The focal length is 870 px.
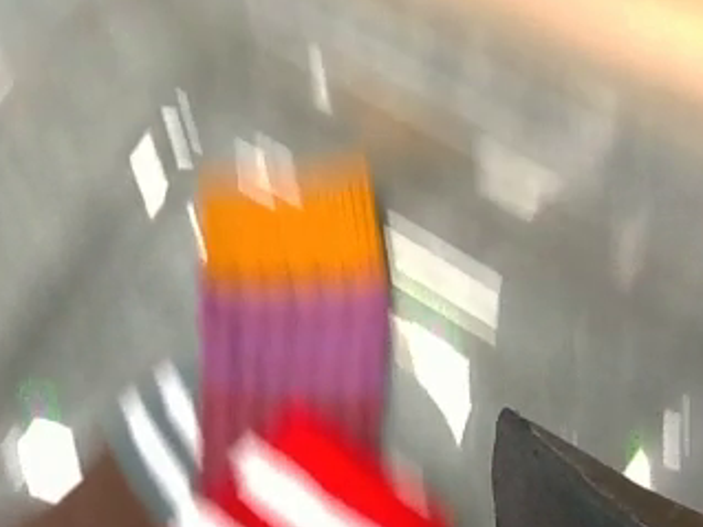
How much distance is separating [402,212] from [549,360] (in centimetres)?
7.8

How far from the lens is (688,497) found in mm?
301

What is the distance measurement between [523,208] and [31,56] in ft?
0.739

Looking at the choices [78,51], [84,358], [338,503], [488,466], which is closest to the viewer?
[338,503]

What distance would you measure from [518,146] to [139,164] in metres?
0.154

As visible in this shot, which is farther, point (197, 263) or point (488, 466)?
point (197, 263)

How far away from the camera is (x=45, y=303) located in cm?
35.7

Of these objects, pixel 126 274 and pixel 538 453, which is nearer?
pixel 538 453

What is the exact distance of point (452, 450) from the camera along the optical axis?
1.038ft

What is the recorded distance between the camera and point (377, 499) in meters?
0.285

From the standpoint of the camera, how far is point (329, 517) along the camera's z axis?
11.17 inches

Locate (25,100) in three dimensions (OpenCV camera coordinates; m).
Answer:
(-0.146, -0.073, 0.380)

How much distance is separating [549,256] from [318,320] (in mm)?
88

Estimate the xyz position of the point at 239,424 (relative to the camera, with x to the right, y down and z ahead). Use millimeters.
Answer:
(-41, 59, 312)

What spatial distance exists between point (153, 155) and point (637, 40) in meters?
0.190

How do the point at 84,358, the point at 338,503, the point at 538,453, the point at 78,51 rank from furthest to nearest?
the point at 78,51 > the point at 84,358 > the point at 338,503 > the point at 538,453

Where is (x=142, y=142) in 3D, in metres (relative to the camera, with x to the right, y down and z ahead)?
(-0.089, -0.051, 0.365)

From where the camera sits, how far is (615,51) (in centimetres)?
30.6

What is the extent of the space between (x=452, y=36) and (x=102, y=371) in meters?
0.193

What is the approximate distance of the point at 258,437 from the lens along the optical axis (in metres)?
0.305

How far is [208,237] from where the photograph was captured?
337 millimetres

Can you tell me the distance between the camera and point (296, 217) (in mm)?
333

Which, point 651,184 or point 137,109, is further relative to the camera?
point 137,109
